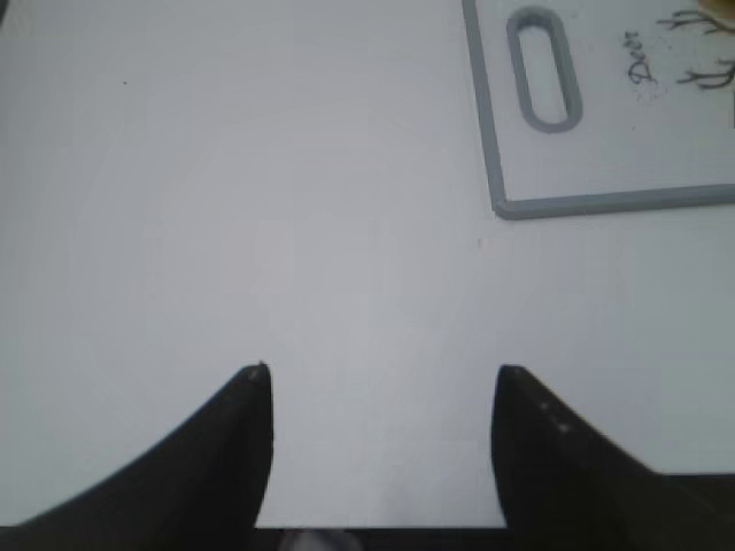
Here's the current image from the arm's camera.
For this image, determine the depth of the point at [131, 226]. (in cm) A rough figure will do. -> 37 cm from the camera.
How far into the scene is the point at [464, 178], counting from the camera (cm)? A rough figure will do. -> The point at [464, 178] sits about 36 cm away.
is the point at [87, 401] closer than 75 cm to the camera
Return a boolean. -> true
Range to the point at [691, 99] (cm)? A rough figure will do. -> The depth is 37 cm.
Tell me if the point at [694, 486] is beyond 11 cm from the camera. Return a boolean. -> true
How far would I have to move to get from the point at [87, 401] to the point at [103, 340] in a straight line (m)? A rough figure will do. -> About 0.04 m.
